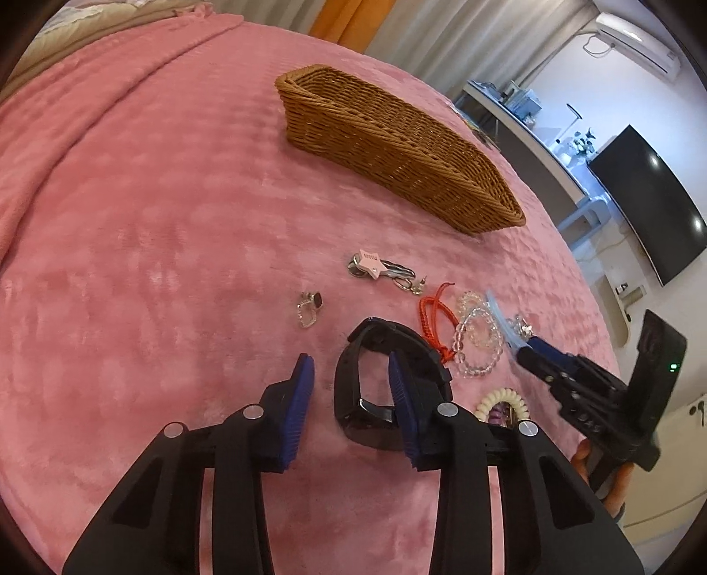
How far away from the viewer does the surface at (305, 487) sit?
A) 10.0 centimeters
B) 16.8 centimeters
A
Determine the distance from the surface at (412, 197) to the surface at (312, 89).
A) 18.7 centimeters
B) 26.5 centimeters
A
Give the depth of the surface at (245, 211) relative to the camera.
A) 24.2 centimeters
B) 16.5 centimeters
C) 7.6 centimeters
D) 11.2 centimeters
B
